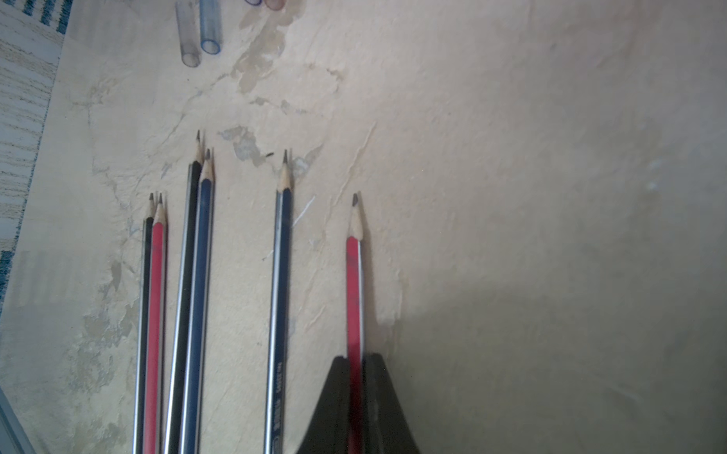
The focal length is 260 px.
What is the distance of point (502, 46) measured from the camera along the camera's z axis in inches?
3.57

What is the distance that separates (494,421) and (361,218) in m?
0.075

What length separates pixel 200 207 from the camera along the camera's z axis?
0.141 metres

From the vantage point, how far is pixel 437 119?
0.097m

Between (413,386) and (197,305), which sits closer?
(413,386)

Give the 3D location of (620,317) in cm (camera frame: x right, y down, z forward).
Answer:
(6.8, 2.2, 7.2)

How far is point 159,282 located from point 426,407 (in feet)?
0.517

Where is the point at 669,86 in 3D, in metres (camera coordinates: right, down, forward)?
(0.082, -0.035, 0.072)

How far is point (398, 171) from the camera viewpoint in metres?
0.102

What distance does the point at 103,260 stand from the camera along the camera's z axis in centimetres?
19.2

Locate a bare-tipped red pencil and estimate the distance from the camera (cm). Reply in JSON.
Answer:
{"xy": [352, 285], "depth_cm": 10.3}

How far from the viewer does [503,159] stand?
0.087 metres

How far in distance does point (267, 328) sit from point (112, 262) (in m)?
0.153

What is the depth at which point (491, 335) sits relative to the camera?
8.4cm

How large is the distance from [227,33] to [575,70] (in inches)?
7.00

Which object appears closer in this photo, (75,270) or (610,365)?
(610,365)

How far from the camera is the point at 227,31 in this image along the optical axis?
0.157 m

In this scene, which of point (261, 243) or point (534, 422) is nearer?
point (534, 422)
